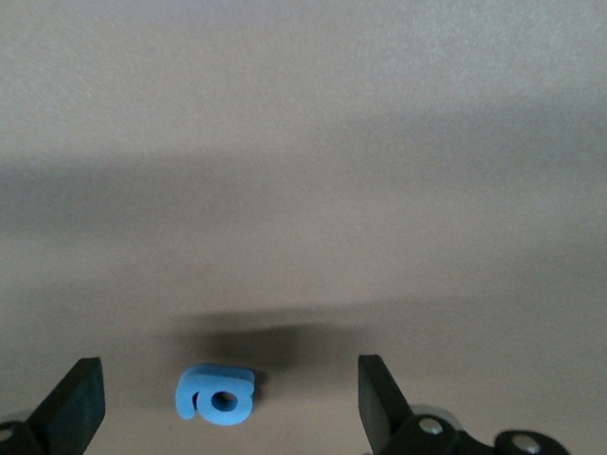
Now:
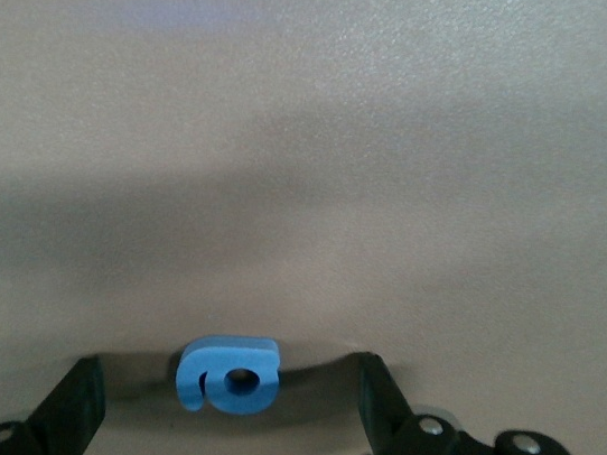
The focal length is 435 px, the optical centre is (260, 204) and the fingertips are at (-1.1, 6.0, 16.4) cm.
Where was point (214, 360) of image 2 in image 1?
[204, 384]
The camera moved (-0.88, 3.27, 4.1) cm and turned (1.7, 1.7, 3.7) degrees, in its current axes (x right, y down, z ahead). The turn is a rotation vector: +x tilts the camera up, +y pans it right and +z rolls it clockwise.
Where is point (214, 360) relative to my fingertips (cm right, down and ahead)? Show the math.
In image 1: (204, 384)
Lens distortion: small
With the camera's turn undone = (204, 384) rotated by (-1.7, -1.7, -3.7) degrees = (202, 404)
Parallax in y = 404 - 360 = 44 px
Pixels from centre = 404 - 204 = 200 px
Depth = (focal length × move down - pixels from centre × move ahead) / parallax = (435 × 3.27 - 200 × 4.1) / 44 = (1422.45 - 820) / 44 = 602.45 / 44 = 13.7 cm
Right of the camera = (x - centre x) × depth / focal length = (214 - 260) × 13.7 / 435 = -1.4 cm
Down from the camera = (y - centre y) × depth / focal length = (360 - 204) × 13.7 / 435 = 4.9 cm
Offset = (right, down, depth) - fingertips = (-1.4, 4.9, 13.7) - (-1.1, 6.0, 16.4) = (-0.3, -1.1, -2.7) cm
Between the fingers? maybe
